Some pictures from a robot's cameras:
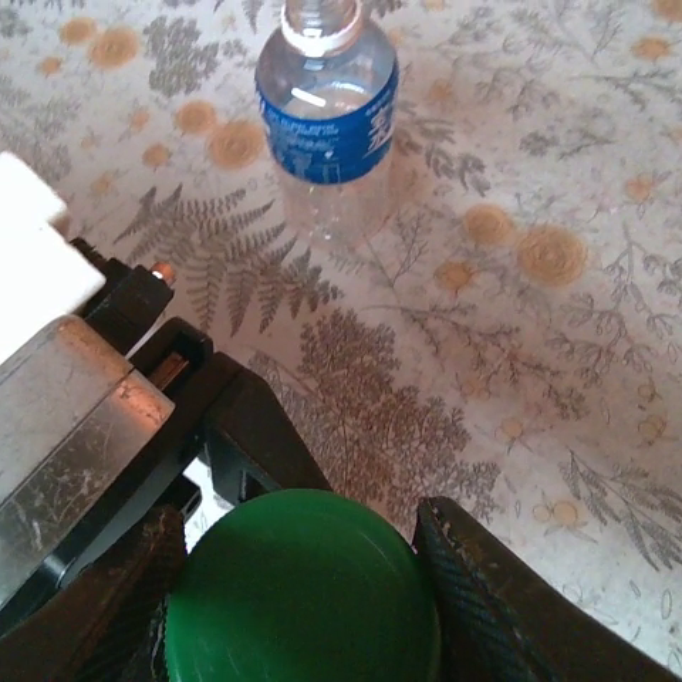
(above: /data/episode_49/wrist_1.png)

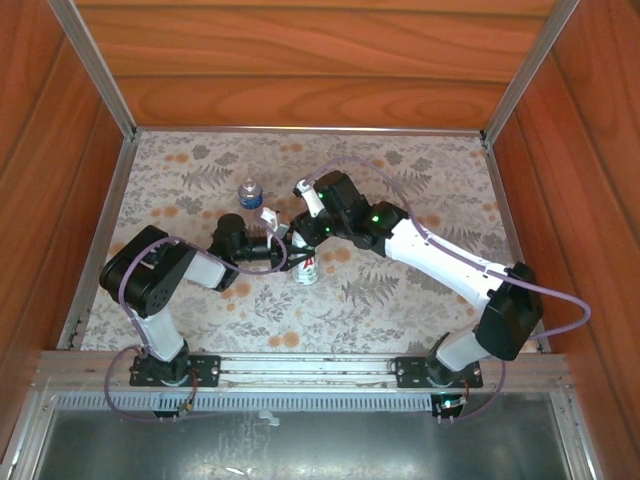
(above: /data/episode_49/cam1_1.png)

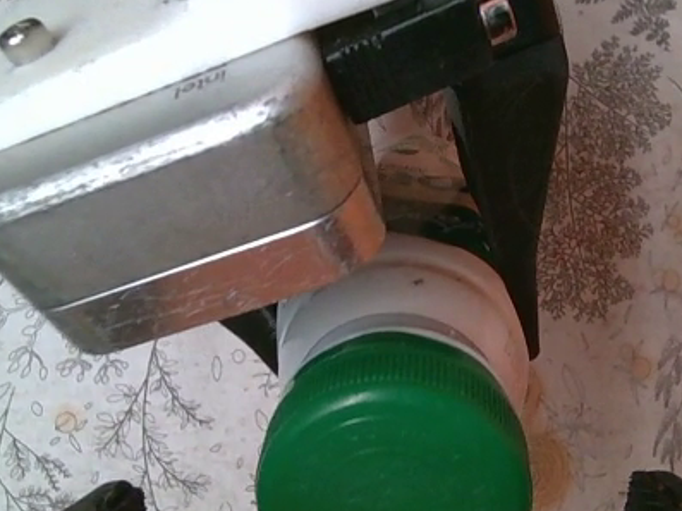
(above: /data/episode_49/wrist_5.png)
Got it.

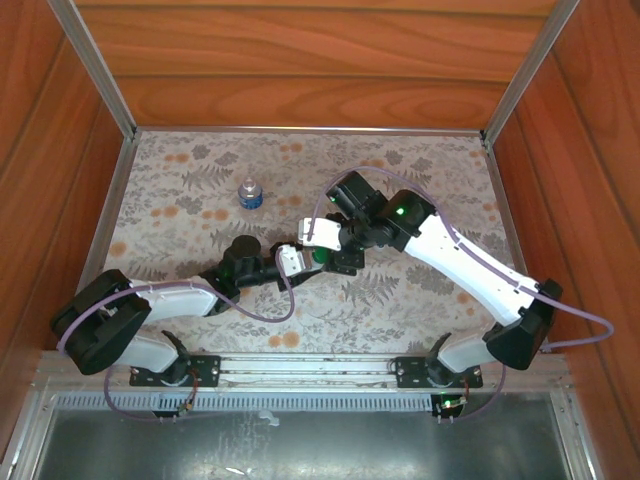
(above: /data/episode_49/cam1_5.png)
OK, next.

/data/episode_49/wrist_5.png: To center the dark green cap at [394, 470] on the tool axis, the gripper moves 0.0 inches to the right and 0.4 inches up.
